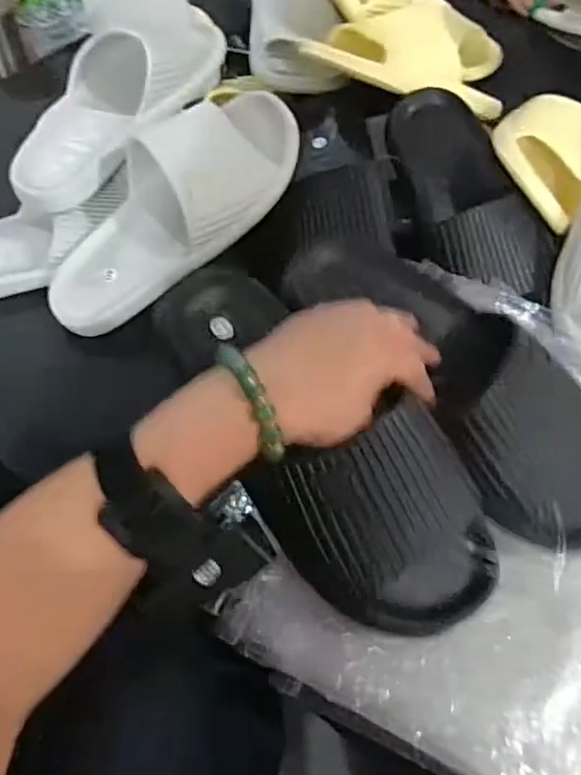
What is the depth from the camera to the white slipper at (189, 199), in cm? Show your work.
Edge pixels: (47, 300), (294, 117)
Real size parallel to the image plane ≈ 26.4 cm
Apparent size = √((294 − 47)² + (300 − 117)²) = 307 px
Focal length ≈ 620 px
Distance from the camera = focal length × real size / apparent size = 620 × 26.4 / 307 = 53.3 cm
